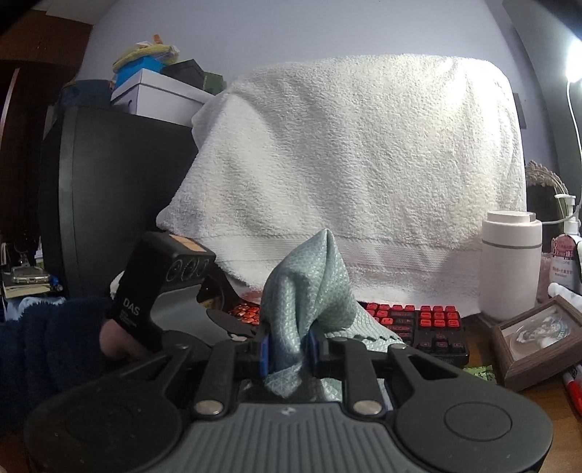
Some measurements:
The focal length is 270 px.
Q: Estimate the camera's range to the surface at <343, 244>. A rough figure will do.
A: about 405 millimeters
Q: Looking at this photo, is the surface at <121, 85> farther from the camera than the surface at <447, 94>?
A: yes
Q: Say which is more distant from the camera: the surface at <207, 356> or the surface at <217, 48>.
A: the surface at <217, 48>
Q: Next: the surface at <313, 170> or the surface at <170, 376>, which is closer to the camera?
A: the surface at <170, 376>
